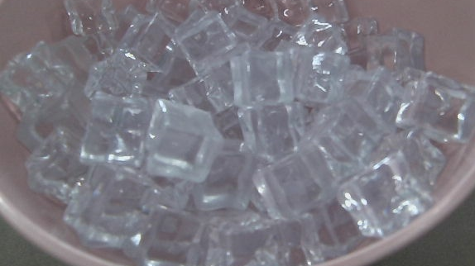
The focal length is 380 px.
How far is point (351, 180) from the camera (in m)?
0.126
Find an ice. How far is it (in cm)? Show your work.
Position in the image: (184, 141)
Opposite edges: (147, 134), (217, 153)
Apparent span = √((217 - 147)² + (153 - 134)²) = 73 px
True span ≈ 2.6 cm
Depth = focal length × true span / apparent span = 380 × 2.6 / 73 = 13.5 cm
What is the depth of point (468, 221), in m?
0.195
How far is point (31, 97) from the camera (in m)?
0.142
